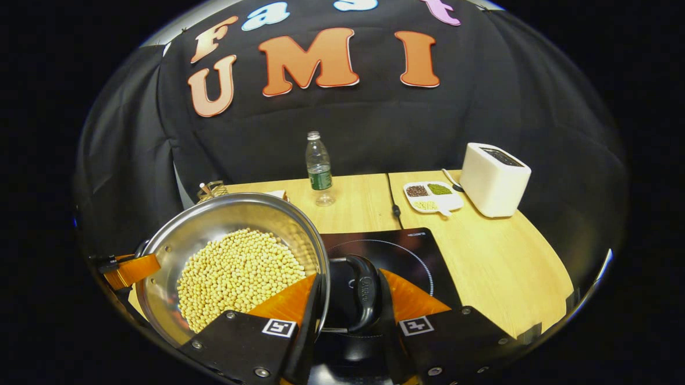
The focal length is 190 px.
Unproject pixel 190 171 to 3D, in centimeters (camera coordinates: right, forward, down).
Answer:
(-83.6, 76.0, -12.8)

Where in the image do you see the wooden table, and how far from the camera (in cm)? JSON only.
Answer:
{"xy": [495, 263], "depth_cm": 25.8}

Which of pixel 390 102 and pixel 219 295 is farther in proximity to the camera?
pixel 390 102

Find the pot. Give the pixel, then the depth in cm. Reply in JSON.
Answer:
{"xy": [222, 217], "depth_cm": 24.7}

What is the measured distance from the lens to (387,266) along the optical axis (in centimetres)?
27.6

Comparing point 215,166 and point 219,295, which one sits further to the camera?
point 215,166

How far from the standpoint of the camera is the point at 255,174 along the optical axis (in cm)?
81.2

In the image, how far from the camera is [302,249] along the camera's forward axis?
0.20 meters

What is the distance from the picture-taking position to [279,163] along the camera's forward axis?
77.5 centimetres

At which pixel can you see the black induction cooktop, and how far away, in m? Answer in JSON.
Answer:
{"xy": [405, 251], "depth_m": 0.298}

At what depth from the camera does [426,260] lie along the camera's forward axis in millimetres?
269

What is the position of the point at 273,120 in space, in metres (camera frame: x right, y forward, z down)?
(-0.277, 0.665, -0.328)

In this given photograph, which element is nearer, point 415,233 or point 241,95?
point 415,233

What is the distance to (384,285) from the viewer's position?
0.360ft

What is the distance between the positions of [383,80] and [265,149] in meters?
0.58

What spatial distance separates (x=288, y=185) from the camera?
0.72m

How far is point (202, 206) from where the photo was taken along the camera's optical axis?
9.21 inches

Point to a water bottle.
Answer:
(318, 167)

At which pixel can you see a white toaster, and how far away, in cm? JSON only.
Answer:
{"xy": [494, 179], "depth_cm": 33.4}

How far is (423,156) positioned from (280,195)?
0.59 m

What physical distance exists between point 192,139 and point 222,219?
33.08 inches

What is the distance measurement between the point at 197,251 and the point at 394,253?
33.4 centimetres
